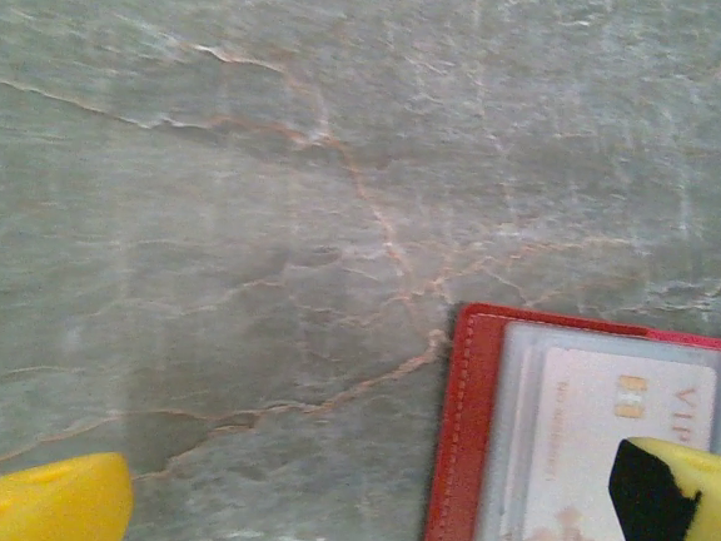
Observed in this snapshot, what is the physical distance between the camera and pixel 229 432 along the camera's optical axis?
5.18 inches

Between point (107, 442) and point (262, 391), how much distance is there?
0.042m

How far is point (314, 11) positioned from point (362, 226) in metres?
0.062

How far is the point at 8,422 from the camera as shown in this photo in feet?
0.408

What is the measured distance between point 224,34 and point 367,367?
100 mm

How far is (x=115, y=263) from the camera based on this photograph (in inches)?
5.09

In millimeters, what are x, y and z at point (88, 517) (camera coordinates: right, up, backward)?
(-46, -41, -81)

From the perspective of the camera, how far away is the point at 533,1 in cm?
14.8

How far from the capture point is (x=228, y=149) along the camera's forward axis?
5.29 inches

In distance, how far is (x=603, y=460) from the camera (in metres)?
0.143

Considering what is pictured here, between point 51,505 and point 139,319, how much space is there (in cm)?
6.3

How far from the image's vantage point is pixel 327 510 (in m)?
0.134

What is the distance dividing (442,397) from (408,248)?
0.044 metres

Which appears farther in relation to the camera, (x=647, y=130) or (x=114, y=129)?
(x=647, y=130)

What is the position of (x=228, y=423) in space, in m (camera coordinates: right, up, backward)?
(-0.036, -0.041, -0.132)

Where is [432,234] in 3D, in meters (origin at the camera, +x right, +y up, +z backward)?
(0.021, 0.010, -0.141)

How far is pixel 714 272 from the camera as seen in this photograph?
153 mm

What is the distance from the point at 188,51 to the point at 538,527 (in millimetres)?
164

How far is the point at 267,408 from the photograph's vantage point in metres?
0.133
